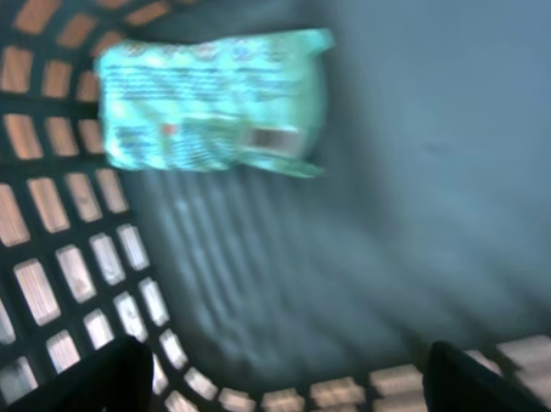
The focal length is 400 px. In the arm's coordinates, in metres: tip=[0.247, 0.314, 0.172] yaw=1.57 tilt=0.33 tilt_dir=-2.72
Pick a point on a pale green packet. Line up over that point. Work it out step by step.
Pale green packet: at (213, 105)
Spot straight below the gripper: (316, 237)
Error right in the picture ≈ -0.056 m
Error up in the picture ≈ 0.076 m
Picture right, in the arm's axes = (cos(yaw), sin(yaw)) = (cos(1.57), sin(1.57)) = (0.001, 1.000)
Picture up, in the arm's axes = (-sin(yaw), cos(yaw)) = (-1.000, 0.001)
Move = error right · picture right + error up · picture up = -0.056 · (0.001, 1.000) + 0.076 · (-1.000, 0.001) = (-0.076, -0.056) m
New position = tip + move = (0.247, 0.314) + (-0.076, -0.056) = (0.171, 0.258) m
Distance to move = √((-0.076)² + (-0.056)²) = 0.094 m
Lined up already (within 0.02 m)? 0.094 ≥ 0.02, so no
